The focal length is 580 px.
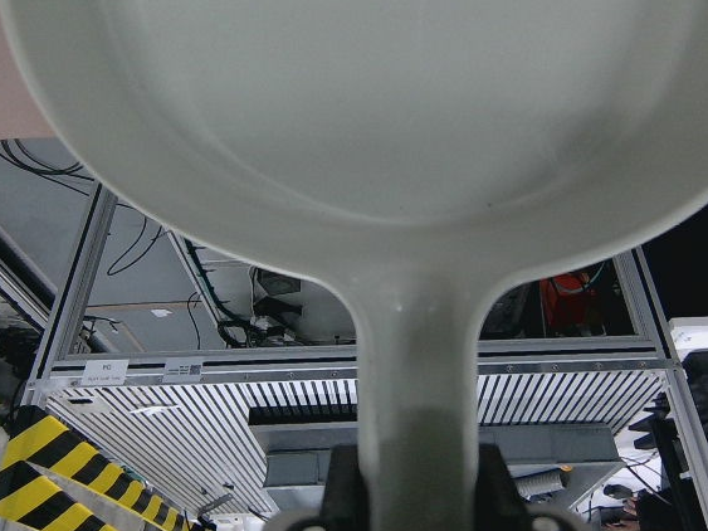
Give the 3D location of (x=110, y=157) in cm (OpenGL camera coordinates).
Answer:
(-6.5, 2.9, -15.9)

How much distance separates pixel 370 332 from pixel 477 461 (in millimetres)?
40

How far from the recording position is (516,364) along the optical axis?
105.7 centimetres

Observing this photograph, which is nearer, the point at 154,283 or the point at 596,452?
the point at 596,452

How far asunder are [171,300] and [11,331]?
605mm

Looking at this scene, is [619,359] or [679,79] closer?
[679,79]

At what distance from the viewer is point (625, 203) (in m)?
0.17

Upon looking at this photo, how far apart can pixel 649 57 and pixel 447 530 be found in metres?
0.16

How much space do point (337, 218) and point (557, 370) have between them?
0.96 m

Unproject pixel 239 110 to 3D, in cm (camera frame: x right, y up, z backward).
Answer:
(-3.9, 5.3, -20.0)

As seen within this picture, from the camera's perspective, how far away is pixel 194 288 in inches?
83.35

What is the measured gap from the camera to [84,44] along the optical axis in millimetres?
173

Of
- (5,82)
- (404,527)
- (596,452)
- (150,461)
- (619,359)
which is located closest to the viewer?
(404,527)

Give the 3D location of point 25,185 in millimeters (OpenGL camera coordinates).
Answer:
(-987, 240, -1790)

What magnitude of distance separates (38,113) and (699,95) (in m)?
0.55

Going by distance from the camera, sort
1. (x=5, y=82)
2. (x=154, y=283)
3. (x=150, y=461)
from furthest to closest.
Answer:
(x=154, y=283) → (x=150, y=461) → (x=5, y=82)

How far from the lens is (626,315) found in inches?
46.45

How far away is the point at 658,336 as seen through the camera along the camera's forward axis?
3.582 feet

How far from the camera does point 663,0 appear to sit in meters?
0.19

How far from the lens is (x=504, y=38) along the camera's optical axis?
0.20 meters

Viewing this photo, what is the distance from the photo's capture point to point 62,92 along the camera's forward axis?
6.08 inches

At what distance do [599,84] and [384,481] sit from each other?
14.7 centimetres
